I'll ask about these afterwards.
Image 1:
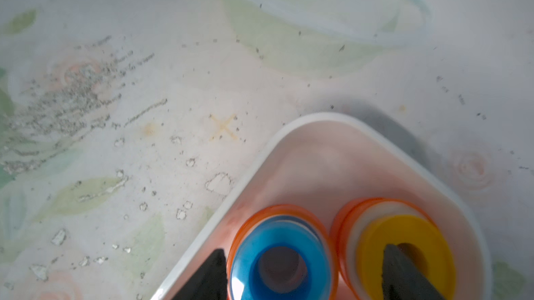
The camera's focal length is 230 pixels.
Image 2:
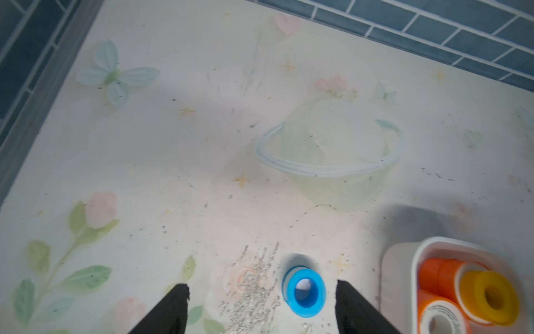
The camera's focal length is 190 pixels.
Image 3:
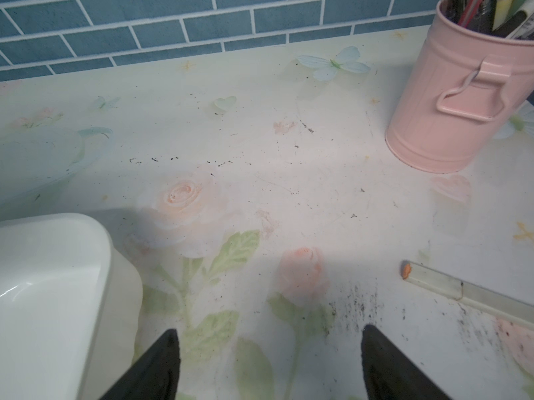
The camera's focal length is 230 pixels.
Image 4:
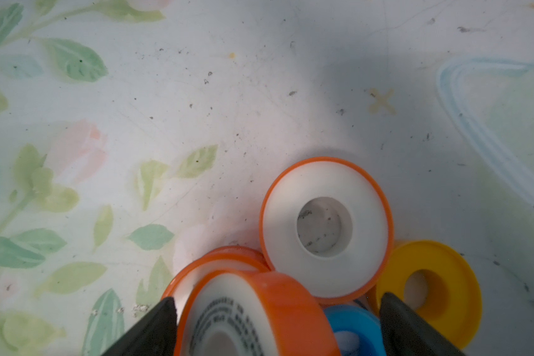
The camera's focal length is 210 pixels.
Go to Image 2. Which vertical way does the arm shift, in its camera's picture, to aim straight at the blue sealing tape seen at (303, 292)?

down

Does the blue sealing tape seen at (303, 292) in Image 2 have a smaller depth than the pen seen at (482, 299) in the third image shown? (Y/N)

N

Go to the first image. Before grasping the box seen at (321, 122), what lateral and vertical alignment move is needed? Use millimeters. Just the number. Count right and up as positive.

(+15, +19)

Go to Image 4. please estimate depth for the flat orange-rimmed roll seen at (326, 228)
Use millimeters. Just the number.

143

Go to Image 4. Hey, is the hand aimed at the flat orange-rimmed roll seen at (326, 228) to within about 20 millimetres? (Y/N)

N

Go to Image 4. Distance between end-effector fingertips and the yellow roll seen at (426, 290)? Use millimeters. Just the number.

107

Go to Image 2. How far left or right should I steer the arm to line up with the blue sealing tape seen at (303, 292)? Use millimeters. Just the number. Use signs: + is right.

+59

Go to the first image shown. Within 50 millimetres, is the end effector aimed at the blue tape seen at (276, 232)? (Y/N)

Y

